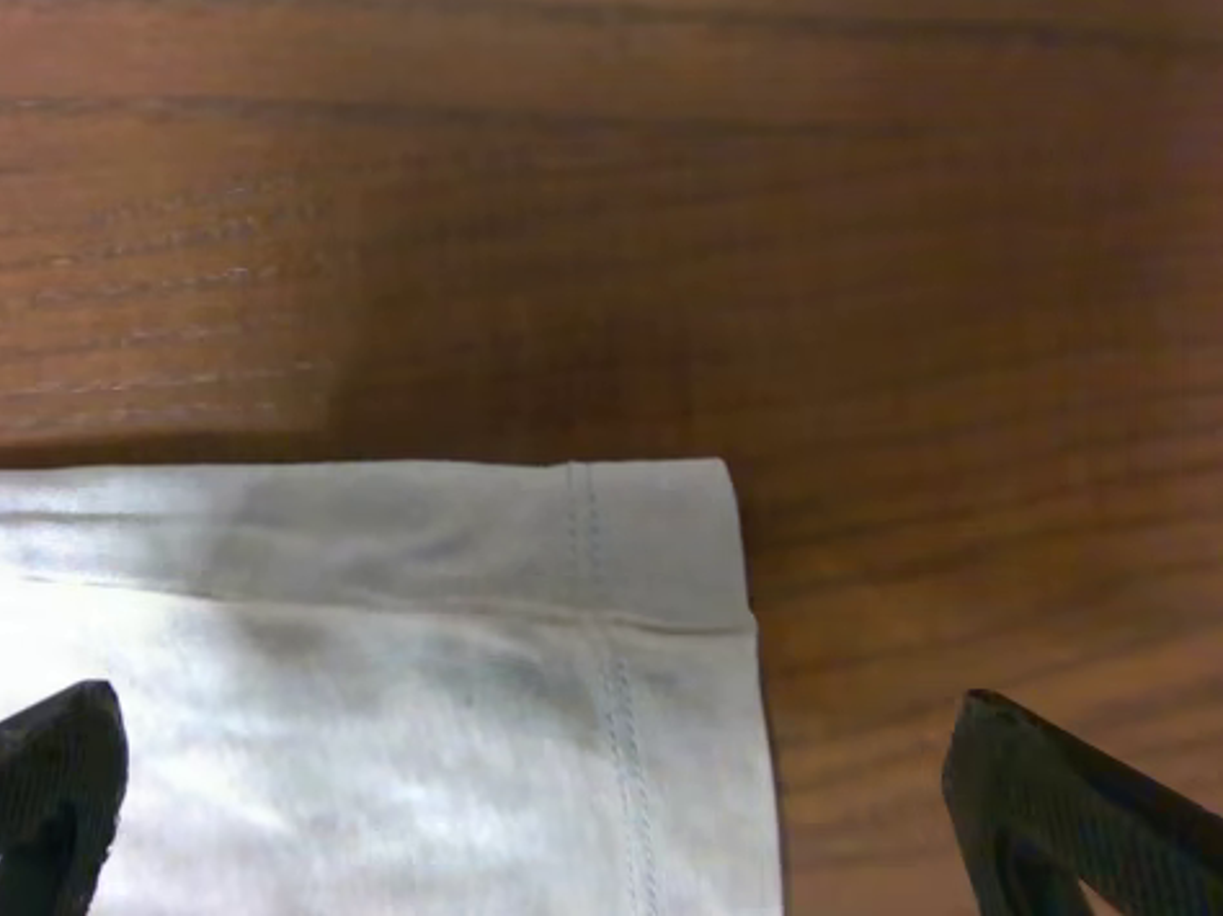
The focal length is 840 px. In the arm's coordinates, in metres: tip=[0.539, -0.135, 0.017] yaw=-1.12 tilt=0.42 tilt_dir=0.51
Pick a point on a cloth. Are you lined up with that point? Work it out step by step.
Cloth: pixel (419, 648)
Where the gripper would land: (538, 689)
Error right in the picture ≈ -0.017 m
Error up in the picture ≈ 0.006 m
Picture right, in the arm's axes = (cos(yaw), sin(yaw)) = (cos(-1.12), sin(-1.12)) = (0.436, -0.900)
Picture up, in the arm's axes = (-sin(yaw), cos(yaw)) = (0.900, 0.436)
Move = error right × picture right + error up × picture up = -0.017 × (0.436, -0.900) + 0.006 × (0.900, 0.436) = (-0.002, 0.018) m
Target = tip + move = (0.539, -0.135) + (-0.002, 0.018) = (0.537, -0.117) m
Length of the move = √((-0.002)² + 0.018²) = 0.018 m
Lined up (within 0.02 m)? 0.018 < 0.02, so yes
